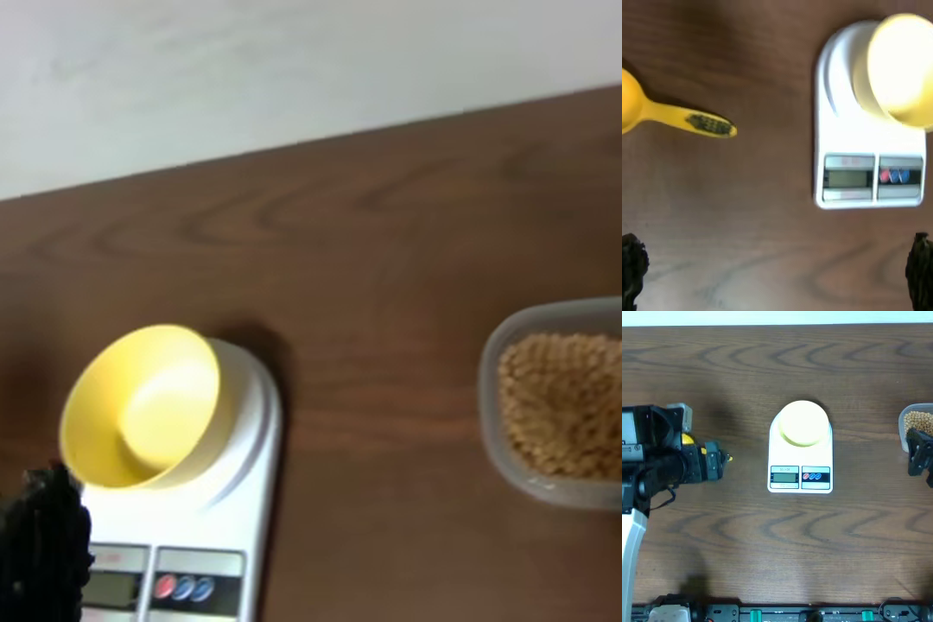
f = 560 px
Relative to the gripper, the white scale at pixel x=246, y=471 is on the left.
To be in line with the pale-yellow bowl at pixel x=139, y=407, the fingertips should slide 0.160 meters left.
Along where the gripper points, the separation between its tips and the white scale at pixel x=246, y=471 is 0.235 meters.
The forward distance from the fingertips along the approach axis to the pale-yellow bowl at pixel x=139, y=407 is 0.283 meters.
